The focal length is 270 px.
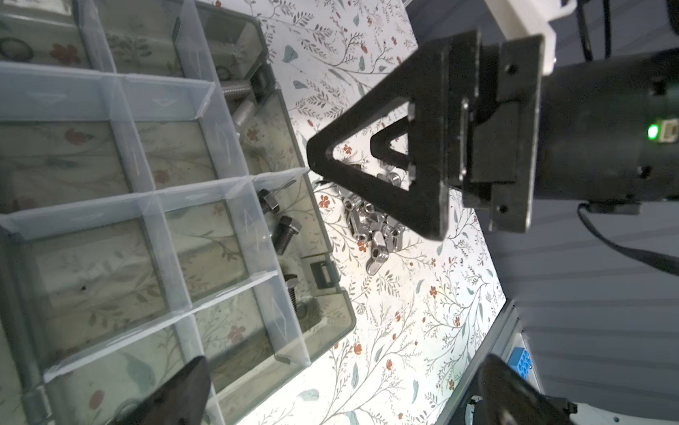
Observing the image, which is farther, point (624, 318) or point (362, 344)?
point (624, 318)

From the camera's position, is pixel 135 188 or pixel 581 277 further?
pixel 581 277

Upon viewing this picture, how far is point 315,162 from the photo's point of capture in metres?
0.148

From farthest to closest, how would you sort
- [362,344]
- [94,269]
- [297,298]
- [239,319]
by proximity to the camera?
[362,344], [297,298], [239,319], [94,269]

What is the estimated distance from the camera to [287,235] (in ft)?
0.881

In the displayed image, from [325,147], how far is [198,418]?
0.376 ft

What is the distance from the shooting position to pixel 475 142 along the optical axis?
0.113 m

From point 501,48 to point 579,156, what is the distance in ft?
0.175

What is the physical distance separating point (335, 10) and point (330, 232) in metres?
0.344

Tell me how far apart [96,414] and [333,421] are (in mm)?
196

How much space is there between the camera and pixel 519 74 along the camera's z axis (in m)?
0.102

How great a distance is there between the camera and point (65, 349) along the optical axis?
17.2cm

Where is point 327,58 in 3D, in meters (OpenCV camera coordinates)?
(-0.017, -0.210, 0.404)

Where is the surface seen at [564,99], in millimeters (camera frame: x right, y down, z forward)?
(95, -45, 114)

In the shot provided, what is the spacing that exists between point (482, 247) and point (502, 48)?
1.844 feet

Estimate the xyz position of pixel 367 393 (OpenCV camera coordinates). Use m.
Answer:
(0.033, 0.193, 0.310)

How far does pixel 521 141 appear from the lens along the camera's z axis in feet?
0.341

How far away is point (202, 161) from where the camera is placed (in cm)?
25.2

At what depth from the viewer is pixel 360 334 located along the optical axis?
0.323 m

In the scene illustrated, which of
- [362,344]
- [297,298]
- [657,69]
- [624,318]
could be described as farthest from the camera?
[624,318]

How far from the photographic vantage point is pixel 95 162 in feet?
0.667

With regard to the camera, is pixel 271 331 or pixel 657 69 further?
pixel 271 331

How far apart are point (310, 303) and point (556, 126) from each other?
24.6cm
